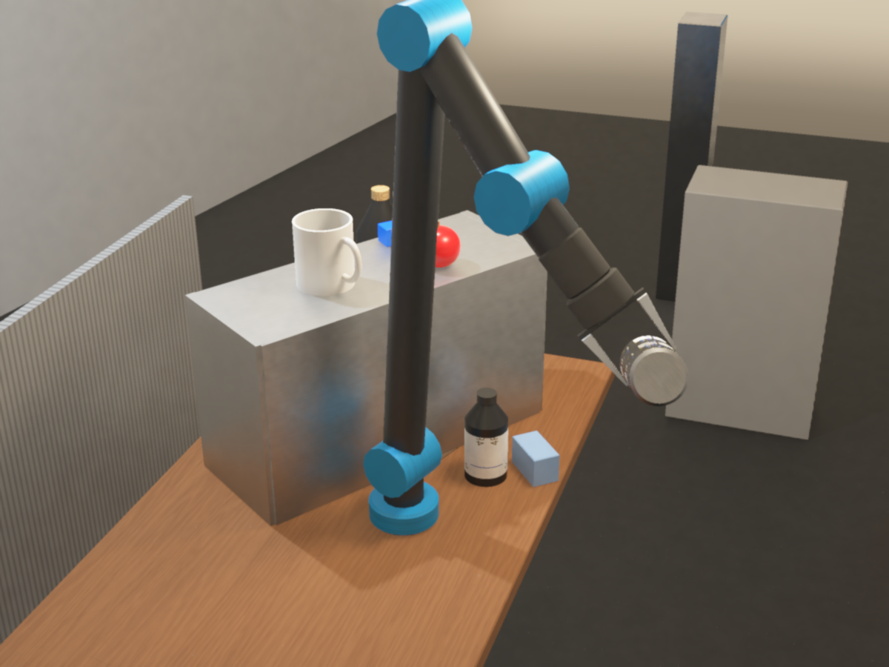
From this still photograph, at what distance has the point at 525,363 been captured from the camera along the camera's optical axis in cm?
200.3

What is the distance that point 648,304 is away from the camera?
4.712 ft

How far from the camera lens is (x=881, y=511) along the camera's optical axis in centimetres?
342.3

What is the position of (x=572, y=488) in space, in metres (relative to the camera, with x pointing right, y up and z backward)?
(0.358, -0.435, -3.526)

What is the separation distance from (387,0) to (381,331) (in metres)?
4.767

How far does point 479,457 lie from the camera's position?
1860 millimetres

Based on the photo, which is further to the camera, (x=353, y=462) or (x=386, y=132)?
(x=386, y=132)

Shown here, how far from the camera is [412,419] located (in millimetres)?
1707

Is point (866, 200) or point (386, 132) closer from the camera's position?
point (866, 200)

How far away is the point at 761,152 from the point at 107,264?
4.460 metres

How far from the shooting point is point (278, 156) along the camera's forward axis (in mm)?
5750

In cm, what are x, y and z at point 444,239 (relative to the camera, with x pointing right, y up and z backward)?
(-0.1, 13.9, -184.6)

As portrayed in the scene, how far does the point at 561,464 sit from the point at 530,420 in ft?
0.440

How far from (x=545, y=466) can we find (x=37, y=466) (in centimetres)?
81.7

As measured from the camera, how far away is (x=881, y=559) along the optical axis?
127.44 inches

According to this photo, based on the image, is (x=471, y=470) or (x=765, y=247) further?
(x=765, y=247)

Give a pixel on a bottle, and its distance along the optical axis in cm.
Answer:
[486, 441], 184.5 cm

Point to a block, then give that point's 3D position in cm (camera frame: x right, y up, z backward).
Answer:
(535,459), at (13.4, -18.6, -186.2)

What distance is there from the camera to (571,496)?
11.464ft
